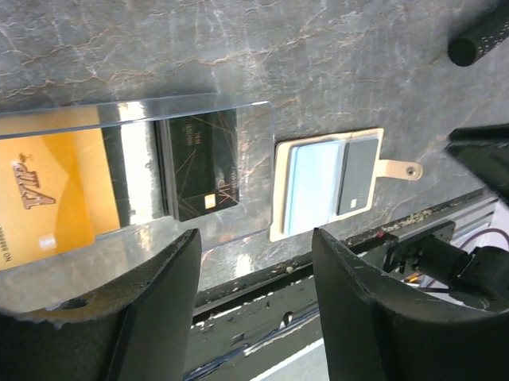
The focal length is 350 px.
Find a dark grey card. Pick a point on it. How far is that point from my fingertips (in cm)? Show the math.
Where the fingertips would meet: pixel (256, 234), depth ≈ 14.9 cm
Dark grey card: pixel (361, 146), depth ≈ 37.8 cm
Forward = object depth - fingertip depth = 37.8 - 14.9 = 22.9 cm
Right of the fingertips ≈ 11.2 cm
Down from the fingertips ≈ -6.9 cm
Total distance = √(forward² + right² + down²) = √(22.9² + 11.2² + (-6.9)²) = 26.4 cm
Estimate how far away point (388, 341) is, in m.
0.060
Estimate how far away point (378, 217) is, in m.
0.467
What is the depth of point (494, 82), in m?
0.549
